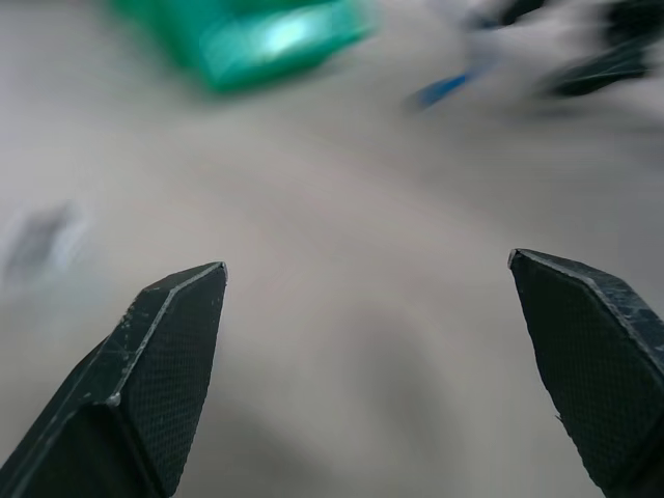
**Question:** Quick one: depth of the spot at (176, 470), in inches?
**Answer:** approximately 2.7 in

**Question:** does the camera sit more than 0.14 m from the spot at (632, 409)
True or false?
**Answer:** false

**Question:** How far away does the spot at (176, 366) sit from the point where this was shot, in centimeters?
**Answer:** approximately 7.1 cm

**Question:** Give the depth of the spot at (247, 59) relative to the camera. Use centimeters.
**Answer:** approximately 25.2 cm

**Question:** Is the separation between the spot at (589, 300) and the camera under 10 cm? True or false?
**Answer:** true

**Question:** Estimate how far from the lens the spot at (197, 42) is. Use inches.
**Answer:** approximately 9.2 in

